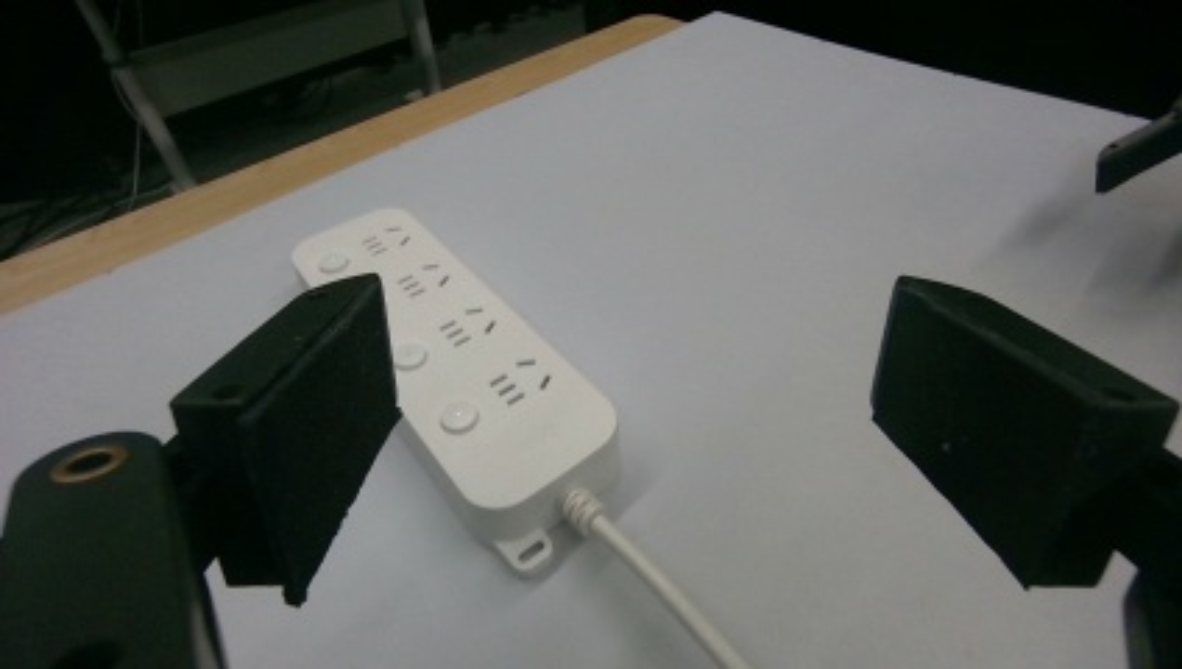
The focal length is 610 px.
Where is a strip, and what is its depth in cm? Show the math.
Position in the image: (453, 369)
Opposite edges: (407, 422), (515, 313)
Size in pixels = sqrt((515 - 407)^2 + (422 - 313)^2) = 153 px
True size ≈ 6.8 cm
Depth = focal length * true size / size in pixels = 610 * 6.8 / 153 = 27.1 cm
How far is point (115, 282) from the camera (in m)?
0.348
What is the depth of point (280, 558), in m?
0.070
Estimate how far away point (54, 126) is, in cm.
145.7
